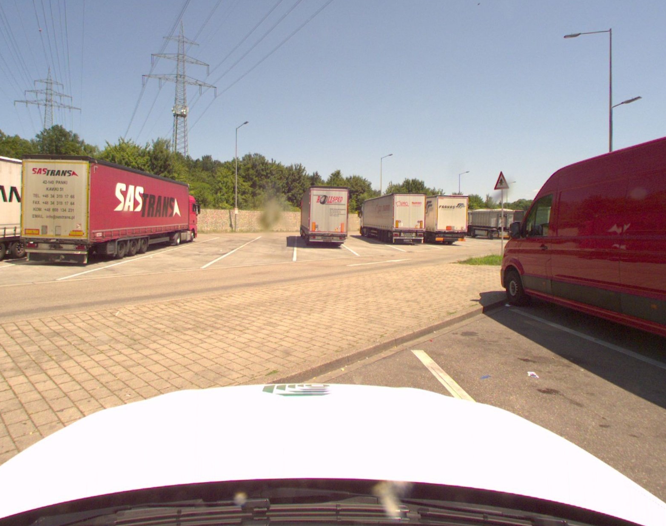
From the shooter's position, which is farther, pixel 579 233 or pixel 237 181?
pixel 237 181

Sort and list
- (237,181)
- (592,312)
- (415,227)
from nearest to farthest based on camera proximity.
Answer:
(592,312)
(415,227)
(237,181)

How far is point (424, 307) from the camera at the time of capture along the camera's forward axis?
7704 millimetres

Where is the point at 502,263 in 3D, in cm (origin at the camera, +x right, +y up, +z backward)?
(346, 3, -905)

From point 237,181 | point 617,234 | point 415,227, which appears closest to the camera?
point 617,234

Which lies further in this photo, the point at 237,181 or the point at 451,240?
the point at 237,181

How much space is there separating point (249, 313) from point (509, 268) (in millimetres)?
5505

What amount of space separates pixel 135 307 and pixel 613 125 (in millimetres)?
26605

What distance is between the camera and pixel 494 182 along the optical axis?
17.6m

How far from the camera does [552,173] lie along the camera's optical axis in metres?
7.17

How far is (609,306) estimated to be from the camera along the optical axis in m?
5.75

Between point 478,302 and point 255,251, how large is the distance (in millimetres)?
16692

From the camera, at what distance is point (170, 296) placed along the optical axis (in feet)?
28.5

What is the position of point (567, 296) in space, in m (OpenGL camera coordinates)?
(3.50, -0.48, -6.75)

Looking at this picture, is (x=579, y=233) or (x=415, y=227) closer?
(x=579, y=233)

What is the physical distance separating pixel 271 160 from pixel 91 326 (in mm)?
57167

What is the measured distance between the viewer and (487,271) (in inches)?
528

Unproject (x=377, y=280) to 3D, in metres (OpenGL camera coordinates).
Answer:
(1.07, -0.41, -11.04)

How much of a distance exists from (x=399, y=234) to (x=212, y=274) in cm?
2174

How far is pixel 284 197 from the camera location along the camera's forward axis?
58283 millimetres

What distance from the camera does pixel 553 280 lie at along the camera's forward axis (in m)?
7.01

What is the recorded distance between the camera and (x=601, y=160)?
236 inches

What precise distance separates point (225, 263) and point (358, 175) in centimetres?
6062
